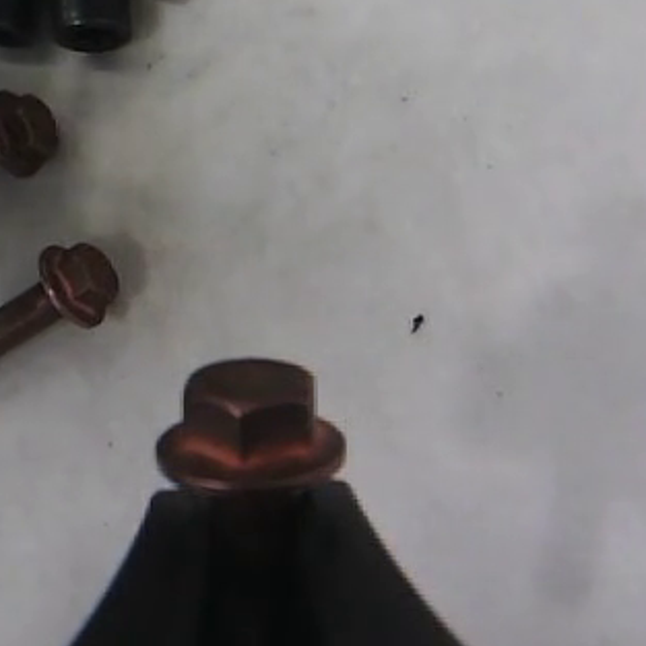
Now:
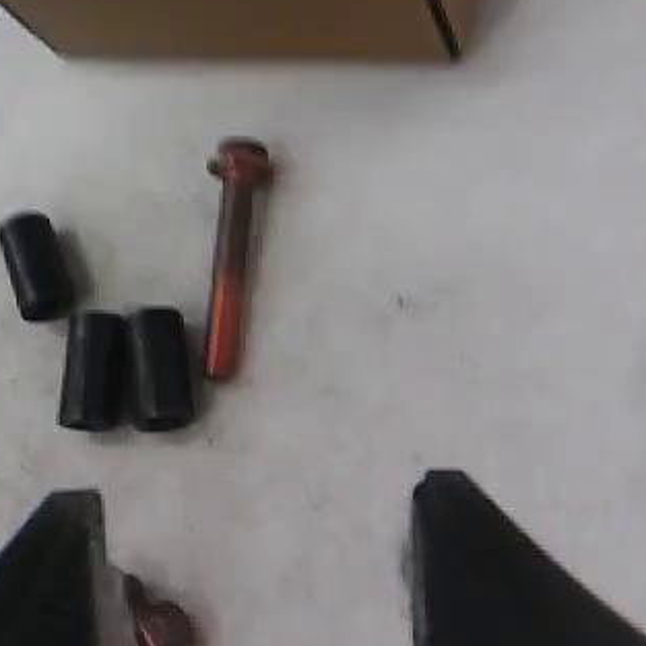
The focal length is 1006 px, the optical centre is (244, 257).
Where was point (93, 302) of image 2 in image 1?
out of view
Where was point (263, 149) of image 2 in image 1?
out of view
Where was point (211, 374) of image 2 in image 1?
out of view
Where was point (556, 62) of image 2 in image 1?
out of view
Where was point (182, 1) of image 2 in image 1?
out of view
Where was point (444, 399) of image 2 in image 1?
[447, 29]
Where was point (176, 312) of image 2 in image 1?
out of view
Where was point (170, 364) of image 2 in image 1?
out of view
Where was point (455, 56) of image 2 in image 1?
out of view
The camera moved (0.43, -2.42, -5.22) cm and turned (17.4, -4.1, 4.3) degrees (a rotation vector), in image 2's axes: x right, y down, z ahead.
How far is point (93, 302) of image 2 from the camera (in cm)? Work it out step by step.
In image 1: out of view, so can't triangulate
Estimated depth: about 32.5 cm
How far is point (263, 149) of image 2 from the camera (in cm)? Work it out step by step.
In image 1: out of view, so can't triangulate
Estimated depth: about 31.3 cm
